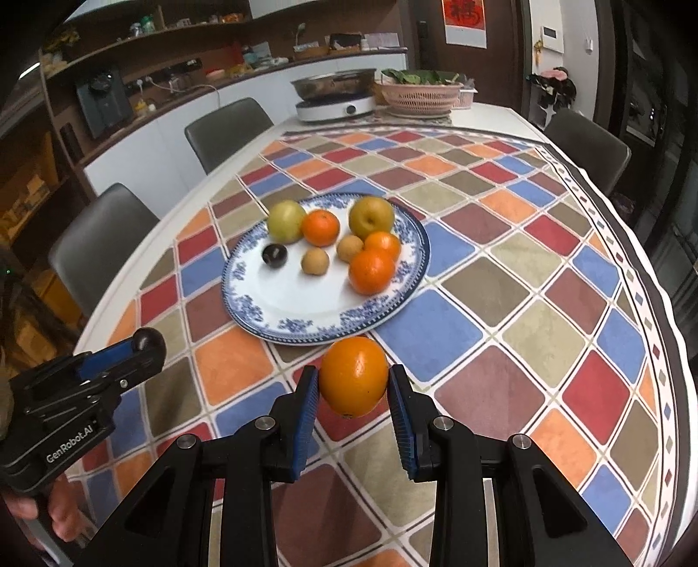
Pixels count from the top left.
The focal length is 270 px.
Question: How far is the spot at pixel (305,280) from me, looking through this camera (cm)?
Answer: 26.1 centimetres

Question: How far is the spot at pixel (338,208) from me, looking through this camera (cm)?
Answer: 32.4 centimetres

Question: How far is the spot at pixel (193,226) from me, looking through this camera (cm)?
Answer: 38.5 centimetres

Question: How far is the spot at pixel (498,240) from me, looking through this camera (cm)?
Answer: 26.6 centimetres

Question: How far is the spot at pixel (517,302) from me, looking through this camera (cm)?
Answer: 21.4 centimetres

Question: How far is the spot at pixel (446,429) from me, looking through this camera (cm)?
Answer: 7.4 centimetres

